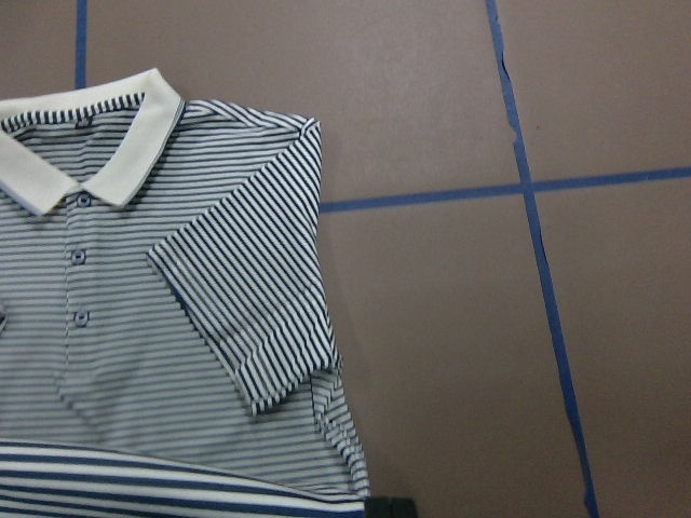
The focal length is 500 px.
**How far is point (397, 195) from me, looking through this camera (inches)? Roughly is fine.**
17 inches

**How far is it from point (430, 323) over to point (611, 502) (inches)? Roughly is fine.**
8 inches

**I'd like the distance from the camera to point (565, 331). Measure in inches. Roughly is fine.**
16 inches

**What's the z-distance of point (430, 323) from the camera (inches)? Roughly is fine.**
16 inches

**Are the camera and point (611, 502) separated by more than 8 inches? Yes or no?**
Yes

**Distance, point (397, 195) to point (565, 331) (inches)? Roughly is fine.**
7 inches

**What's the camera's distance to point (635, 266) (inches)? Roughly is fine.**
17 inches

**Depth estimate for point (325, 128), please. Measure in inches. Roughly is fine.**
18 inches

